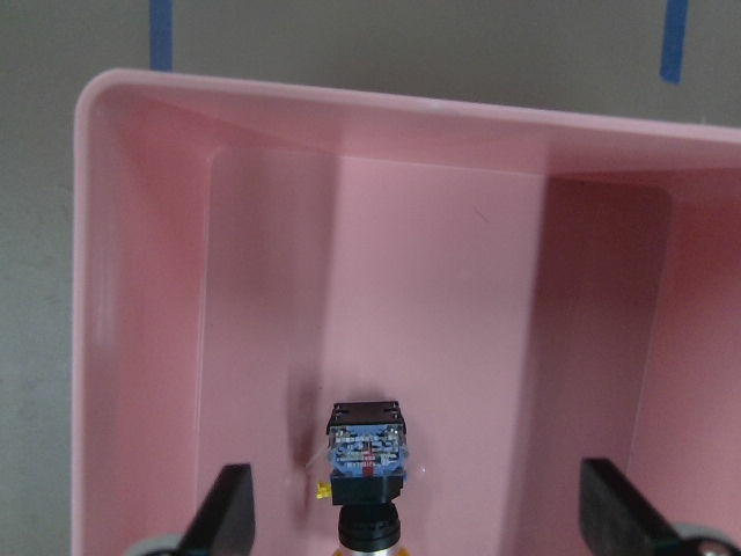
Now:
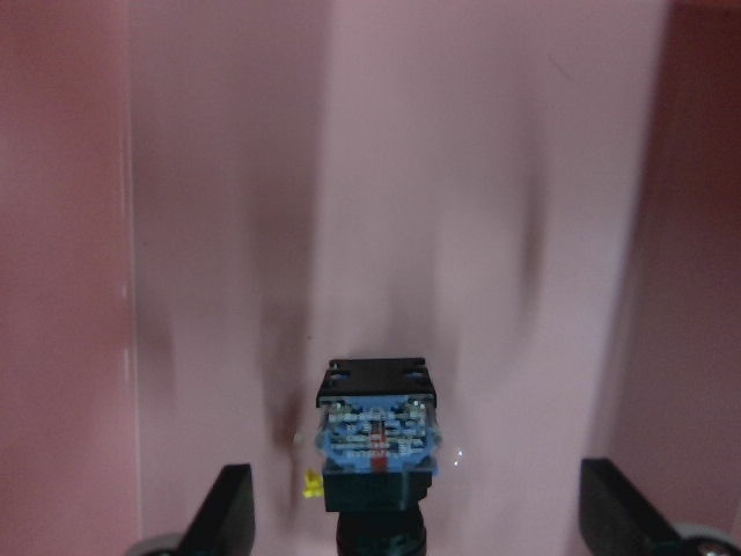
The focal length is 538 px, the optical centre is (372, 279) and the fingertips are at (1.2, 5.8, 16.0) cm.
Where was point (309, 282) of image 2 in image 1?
[321, 352]
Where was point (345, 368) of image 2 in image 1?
[345, 408]
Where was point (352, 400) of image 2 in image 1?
[350, 428]
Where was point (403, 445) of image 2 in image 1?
[384, 458]
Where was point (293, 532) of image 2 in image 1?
[306, 531]
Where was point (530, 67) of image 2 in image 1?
[463, 215]
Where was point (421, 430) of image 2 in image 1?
[395, 448]
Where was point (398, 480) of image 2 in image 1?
[380, 482]
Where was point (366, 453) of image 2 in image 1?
[359, 464]
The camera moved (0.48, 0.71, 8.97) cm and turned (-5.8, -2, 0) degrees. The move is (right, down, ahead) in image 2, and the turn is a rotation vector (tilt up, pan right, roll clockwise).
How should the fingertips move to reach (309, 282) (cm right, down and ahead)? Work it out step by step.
In image 1: (321, 352)
Lens distortion: small
Corrected for the turn = (321, 352) rotated by (5.8, 2, 0) degrees = (340, 297)
Parallax in x = 340 - 309 = 31 px
Pixels from centre = 340 - 372 = -32 px
Depth = (focal length * move right - pixels from centre * move ahead) / parallax = (538 * 0.48 - (-32) * 8.97) / 31 = (258.24 - (-287.04)) / 31 = 545.28 / 31 = 17.6 cm
Right of the camera = (x - centre x) * depth / focal length = (309 - 372) * 17.6 / 538 = -2.1 cm
Down from the camera = (y - centre y) * depth / focal length = (282 - 279) * 17.6 / 538 = 0.1 cm
Offset = (right, down, depth) - fingertips = (-2.1, 0.1, 17.6) - (1.2, 5.8, 16.0) = (-3.3, -5.7, 1.6) cm
Between the fingers? no
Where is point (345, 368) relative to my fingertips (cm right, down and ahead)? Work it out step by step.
In image 1: (345, 408)
Lens distortion: small
Corrected for the turn = (345, 408) rotated by (5.8, 2, 0) degrees = (364, 351)
Parallax in x = 364 - 345 = 19 px
Pixels from centre = 364 - 372 = -8 px
Depth = (focal length * move right - pixels from centre * move ahead) / parallax = (538 * 0.48 - (-8) * 8.97) / 19 = (258.24 - (-71.76)) / 19 = 330 / 19 = 17.4 cm
Right of the camera = (x - centre x) * depth / focal length = (345 - 372) * 17.4 / 538 = -0.9 cm
Down from the camera = (y - centre y) * depth / focal length = (368 - 279) * 17.4 / 538 = 2.9 cm
Offset = (right, down, depth) - fingertips = (-0.9, 2.9, 17.4) - (1.2, 5.8, 16.0) = (-2.1, -2.9, 1.4) cm
Between the fingers? no
